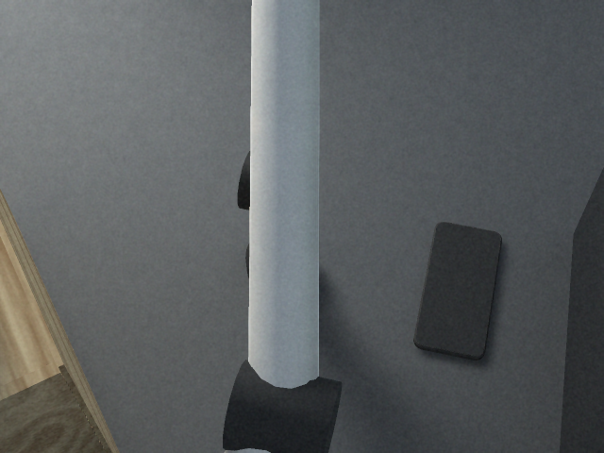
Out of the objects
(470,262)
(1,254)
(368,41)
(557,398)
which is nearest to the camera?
(1,254)

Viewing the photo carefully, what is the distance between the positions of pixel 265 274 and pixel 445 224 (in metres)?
0.514

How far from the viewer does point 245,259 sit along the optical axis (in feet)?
3.327

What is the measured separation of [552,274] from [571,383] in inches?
5.44

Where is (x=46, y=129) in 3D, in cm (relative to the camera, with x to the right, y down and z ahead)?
(-28.5, -10.8, 113.4)

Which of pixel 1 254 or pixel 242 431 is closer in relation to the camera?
pixel 242 431

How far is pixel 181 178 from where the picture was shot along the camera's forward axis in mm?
1100

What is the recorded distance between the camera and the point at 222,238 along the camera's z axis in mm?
1062

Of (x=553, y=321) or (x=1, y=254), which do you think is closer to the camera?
(x=1, y=254)

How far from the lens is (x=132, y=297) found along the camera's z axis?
1.028m

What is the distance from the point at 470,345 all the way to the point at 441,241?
0.391ft

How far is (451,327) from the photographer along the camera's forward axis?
3.281 feet

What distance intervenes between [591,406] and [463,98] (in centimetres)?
43.3

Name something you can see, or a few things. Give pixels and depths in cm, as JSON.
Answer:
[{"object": "phone", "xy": [459, 291], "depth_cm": 102.0}]

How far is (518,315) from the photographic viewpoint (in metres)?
1.015

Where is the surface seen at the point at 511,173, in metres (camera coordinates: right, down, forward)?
(0.227, -0.058, 1.100)

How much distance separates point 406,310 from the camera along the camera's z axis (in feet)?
3.342

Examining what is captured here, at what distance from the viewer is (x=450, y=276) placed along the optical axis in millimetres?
1028
